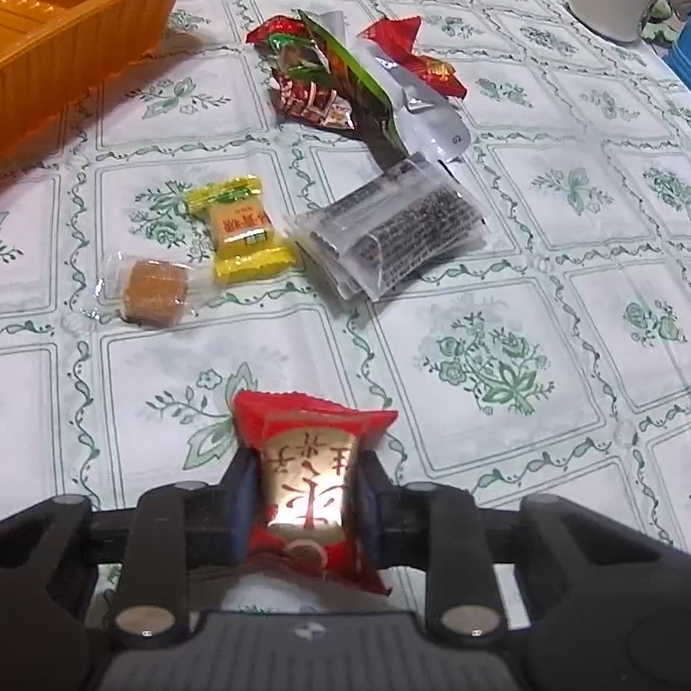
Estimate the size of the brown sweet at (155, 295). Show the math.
True span ≈ 2.3 cm
Endpoints: (149, 325), (162, 262)
Apparent span = sqrt((162 - 149)^2 + (325 - 262)^2) = 64 px
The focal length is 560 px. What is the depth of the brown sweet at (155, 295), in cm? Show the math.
Distance from the camera = focal length * true span / apparent span = 560 * 2.3 / 64 = 20.1 cm
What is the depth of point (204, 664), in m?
0.053
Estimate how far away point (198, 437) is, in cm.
17.6
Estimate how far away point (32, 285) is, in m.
0.196
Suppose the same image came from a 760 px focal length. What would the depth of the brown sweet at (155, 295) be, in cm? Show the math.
Distance from the camera = focal length * true span / apparent span = 760 * 2.3 / 64 = 27.3 cm
